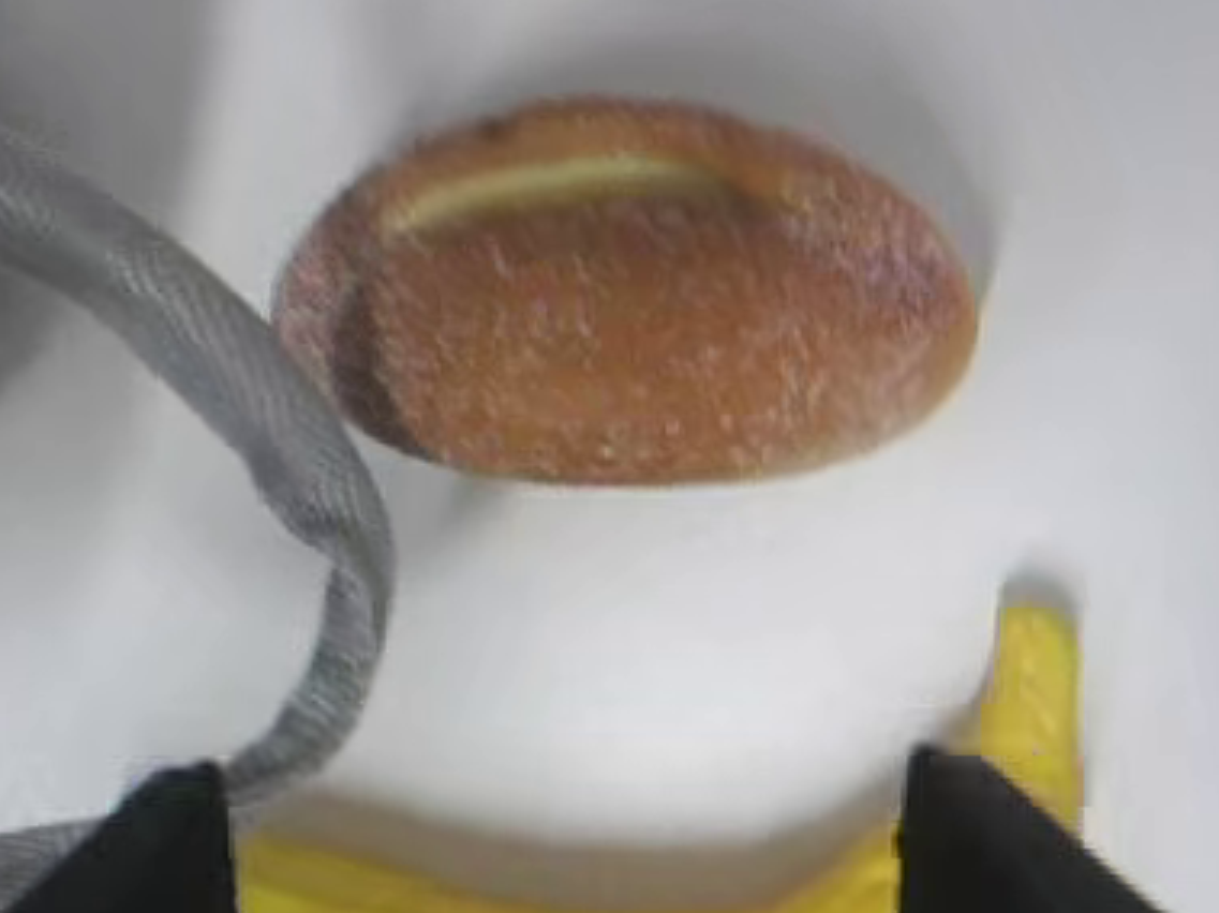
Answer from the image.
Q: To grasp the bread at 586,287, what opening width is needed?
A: ~6.1 cm
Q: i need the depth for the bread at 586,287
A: ~23.7 cm
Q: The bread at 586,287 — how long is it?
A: ~11.4 cm
